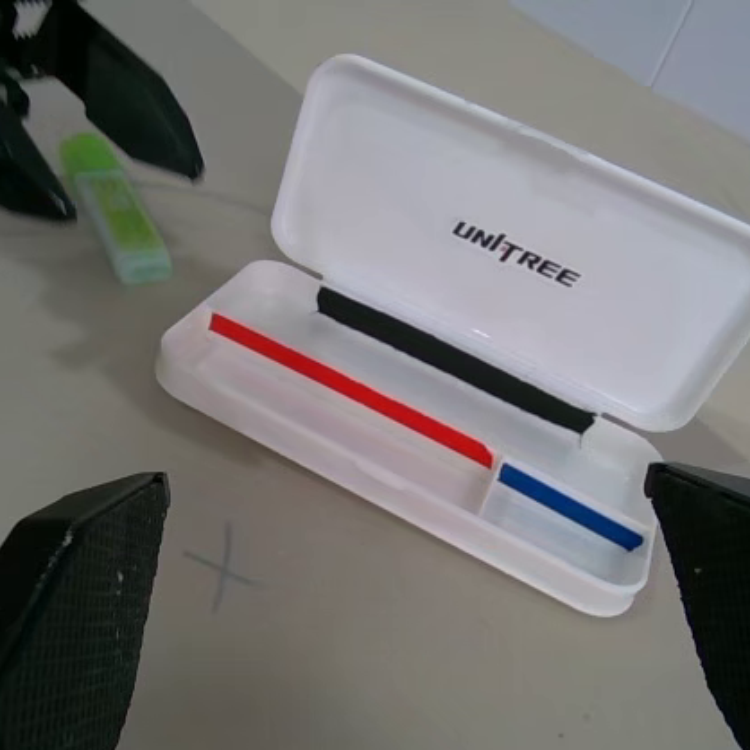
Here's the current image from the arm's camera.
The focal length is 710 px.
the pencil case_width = 208 mm.
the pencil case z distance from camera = 326 mm.
